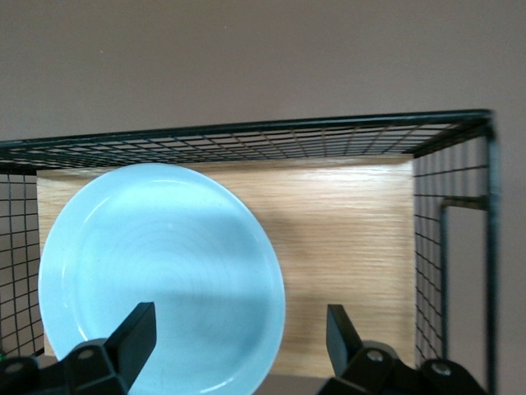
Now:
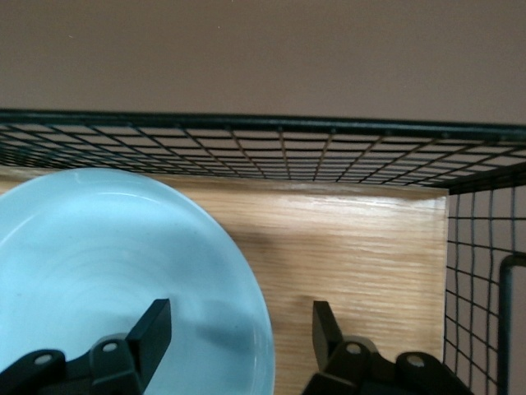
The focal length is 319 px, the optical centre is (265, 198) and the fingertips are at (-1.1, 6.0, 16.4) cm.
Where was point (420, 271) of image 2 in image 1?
[394, 220]
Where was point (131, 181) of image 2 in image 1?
[169, 171]
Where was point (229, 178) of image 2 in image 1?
[241, 162]
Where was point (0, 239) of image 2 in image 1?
[81, 222]
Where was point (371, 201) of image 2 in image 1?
[351, 169]
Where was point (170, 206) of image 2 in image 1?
[201, 188]
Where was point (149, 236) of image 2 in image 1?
[186, 210]
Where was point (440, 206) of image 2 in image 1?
[407, 168]
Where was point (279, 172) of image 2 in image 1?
[277, 153]
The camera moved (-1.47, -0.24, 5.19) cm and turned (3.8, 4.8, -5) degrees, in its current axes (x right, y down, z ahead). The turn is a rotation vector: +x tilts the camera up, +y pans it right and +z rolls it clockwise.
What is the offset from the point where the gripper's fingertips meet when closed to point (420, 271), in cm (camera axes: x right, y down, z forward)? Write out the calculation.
In image 1: (394, 220)
Lens distortion: small
With the camera's turn undone = (394, 220) rotated by (-3.8, -4.8, 5) degrees = (362, 250)
Shift in x = 362 - 420 = -58 px
Pixels from centre = 362 - 265 = 97 px
Depth = (focal length * move right - pixels from centre * move ahead) / shift = (319 * (-1.47) - 97 * 5.19) / (-58) = (-468.93 - 503.43) / (-58) = -972.36 / (-58) = 16.8 cm
Right of the camera = (x - centre x) * depth / focal length = (420 - 265) * 16.8 / 319 = 8.2 cm
Down from the camera = (y - centre y) * depth / focal length = (271 - 198) * 16.8 / 319 = 3.8 cm
Offset = (right, down, depth) - fingertips = (8.2, 3.8, 16.8) - (-1.1, 6.0, 16.4) = (9.3, -2.2, 0.4) cm
Between the fingers? no
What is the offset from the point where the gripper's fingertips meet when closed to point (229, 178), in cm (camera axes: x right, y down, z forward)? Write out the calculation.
In image 1: (241, 162)
Lens distortion: small
With the camera's turn undone = (241, 162) rotated by (-3.8, -4.8, 5) degrees = (216, 180)
Shift in x = 216 - 229 = -13 px
Pixels from centre = 216 - 265 = -49 px
Depth = (focal length * move right - pixels from centre * move ahead) / shift = (319 * (-1.47) - (-49) * 5.19) / (-13) = (-468.93 - (-254.31)) / (-13) = -214.62 / (-13) = 16.5 cm
Right of the camera = (x - centre x) * depth / focal length = (229 - 265) * 16.5 / 319 = -1.9 cm
Down from the camera = (y - centre y) * depth / focal length = (178 - 198) * 16.5 / 319 = -1.0 cm
Offset = (right, down, depth) - fingertips = (-1.9, -1.0, 16.5) - (-1.1, 6.0, 16.4) = (-0.8, -7.0, 0.1) cm
Between the fingers? no
